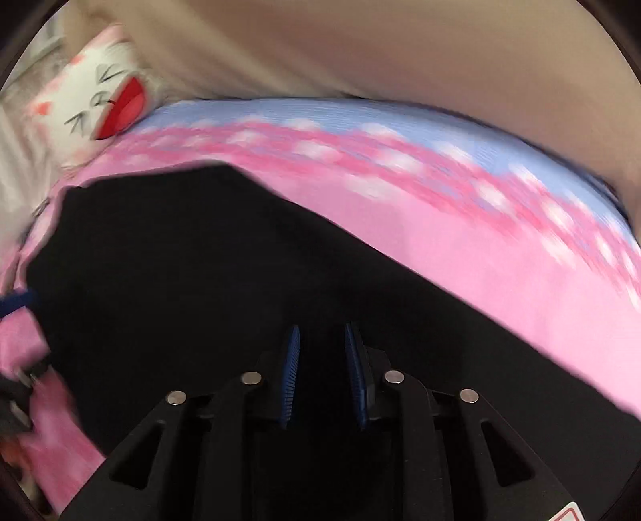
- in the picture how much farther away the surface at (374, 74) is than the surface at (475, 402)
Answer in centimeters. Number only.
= 17.6
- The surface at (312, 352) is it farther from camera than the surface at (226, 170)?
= No
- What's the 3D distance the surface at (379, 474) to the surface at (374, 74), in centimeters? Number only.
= 37.7
